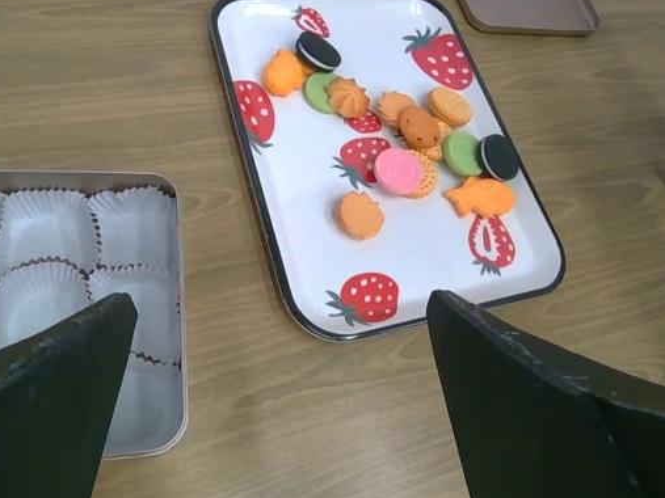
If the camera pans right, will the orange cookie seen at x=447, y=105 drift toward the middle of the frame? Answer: yes
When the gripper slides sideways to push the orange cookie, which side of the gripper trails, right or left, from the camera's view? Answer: left
